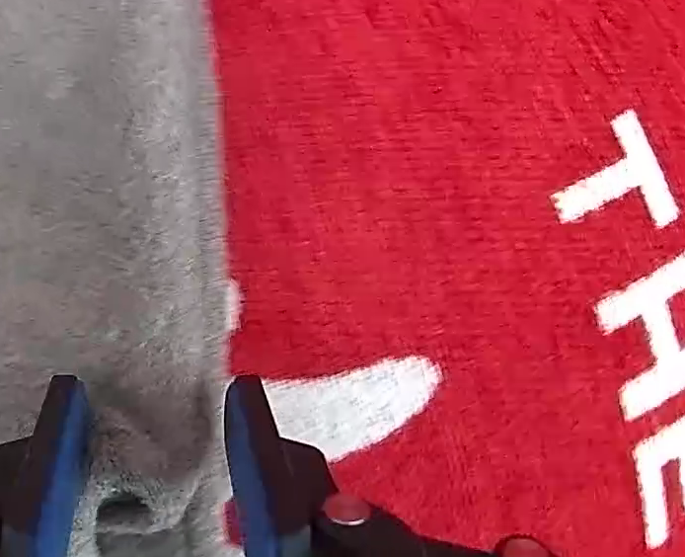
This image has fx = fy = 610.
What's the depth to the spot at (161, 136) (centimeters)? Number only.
11.8
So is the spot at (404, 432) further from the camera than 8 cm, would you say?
yes
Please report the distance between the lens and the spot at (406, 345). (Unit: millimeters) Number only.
144
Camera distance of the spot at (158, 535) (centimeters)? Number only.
11.7
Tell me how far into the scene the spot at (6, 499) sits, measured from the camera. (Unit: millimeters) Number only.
74
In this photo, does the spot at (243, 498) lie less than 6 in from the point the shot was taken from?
yes
